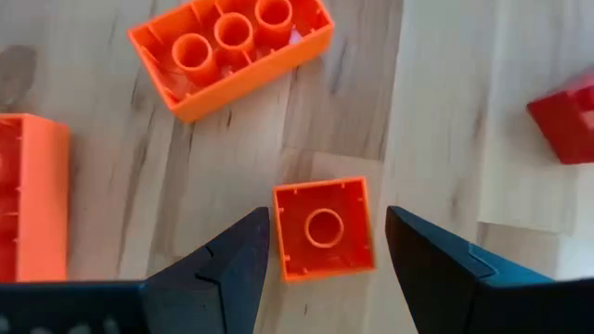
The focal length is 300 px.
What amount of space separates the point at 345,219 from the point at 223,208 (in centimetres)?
4.8

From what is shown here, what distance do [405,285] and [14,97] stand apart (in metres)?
0.156

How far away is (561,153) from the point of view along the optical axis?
12.8 cm

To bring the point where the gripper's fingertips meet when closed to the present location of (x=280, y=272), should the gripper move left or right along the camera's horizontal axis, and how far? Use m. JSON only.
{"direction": "left", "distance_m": 0.019}

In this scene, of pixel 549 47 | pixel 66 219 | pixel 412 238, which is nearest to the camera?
pixel 412 238

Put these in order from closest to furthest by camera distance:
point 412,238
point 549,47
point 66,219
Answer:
point 412,238
point 66,219
point 549,47

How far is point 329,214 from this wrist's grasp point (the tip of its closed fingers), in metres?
0.007

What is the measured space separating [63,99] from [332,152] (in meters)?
0.107

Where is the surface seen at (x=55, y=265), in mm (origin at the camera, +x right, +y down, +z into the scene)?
(-87, 34, 104)

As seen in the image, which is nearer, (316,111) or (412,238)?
(412,238)

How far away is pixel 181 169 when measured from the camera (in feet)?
0.385

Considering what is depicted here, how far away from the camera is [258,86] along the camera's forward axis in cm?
12.0

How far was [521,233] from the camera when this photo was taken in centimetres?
12.6

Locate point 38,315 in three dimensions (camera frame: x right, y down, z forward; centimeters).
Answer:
(-3.3, 1.8, 3.7)

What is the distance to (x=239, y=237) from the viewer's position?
80 mm

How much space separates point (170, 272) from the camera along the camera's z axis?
0.062 metres

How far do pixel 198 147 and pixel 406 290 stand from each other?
0.295 feet

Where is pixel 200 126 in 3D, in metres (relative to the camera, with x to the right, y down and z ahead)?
(-0.040, -0.016, 0.119)

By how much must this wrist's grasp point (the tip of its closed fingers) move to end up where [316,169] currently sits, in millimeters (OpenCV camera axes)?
(-5, -18, 12)

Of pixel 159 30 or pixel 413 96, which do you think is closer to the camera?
pixel 159 30

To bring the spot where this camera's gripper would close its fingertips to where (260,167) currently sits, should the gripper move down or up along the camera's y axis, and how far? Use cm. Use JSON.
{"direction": "up", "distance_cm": 1.9}

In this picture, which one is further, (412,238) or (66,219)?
(66,219)

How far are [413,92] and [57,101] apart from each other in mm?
143

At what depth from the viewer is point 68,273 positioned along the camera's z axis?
111 millimetres

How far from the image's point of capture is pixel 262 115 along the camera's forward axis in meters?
0.121

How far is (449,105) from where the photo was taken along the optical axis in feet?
0.419
